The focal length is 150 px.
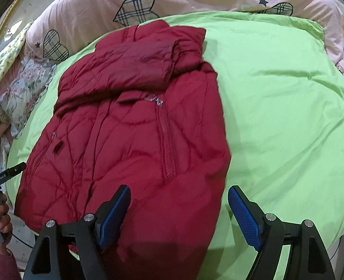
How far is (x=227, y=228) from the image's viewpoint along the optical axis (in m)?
0.14

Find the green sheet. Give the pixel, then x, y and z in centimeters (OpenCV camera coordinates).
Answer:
(284, 114), at (18.3, -4.4, 18.9)

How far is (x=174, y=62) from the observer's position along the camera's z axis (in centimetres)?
24.2

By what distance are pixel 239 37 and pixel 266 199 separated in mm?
410

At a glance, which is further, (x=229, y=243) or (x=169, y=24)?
(x=169, y=24)

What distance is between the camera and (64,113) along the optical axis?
0.984ft

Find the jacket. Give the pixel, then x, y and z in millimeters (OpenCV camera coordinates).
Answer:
[126,138], at (-65, -3, 206)

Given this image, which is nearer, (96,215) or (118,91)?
(96,215)

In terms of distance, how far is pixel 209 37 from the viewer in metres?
0.34

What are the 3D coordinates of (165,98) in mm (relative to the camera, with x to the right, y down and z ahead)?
(-10, -65, 232)

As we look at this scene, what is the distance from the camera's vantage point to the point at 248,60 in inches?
10.46

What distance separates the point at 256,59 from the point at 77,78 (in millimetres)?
419

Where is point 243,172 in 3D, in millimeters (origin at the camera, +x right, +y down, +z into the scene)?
(89, 40, 166)

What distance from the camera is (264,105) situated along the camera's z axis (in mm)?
206

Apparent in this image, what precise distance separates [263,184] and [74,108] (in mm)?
391

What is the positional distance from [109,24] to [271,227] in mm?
697

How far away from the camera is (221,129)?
0.17 metres

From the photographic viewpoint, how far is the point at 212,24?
36.8 centimetres
